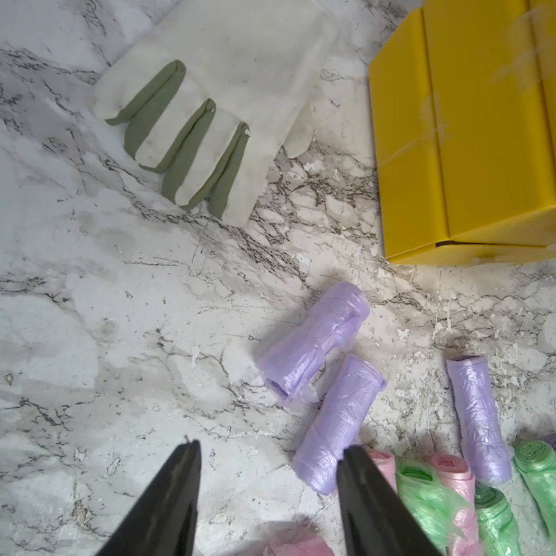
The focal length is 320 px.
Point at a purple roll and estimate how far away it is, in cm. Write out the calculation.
Position in the image: (333, 432)
Opposite edges: (317, 414), (357, 434)
Apparent size = √((357 - 317)² + (434 - 414)²) = 45 px
Actual size ≈ 3.3 cm
Distance from the camera = focal length · actual size / apparent size = 320 · 3.3 / 45 = 23.5 cm
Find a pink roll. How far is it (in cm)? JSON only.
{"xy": [452, 470], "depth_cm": 27.7}
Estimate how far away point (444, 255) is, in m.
0.289
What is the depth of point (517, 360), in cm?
36.1
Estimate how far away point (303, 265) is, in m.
0.287
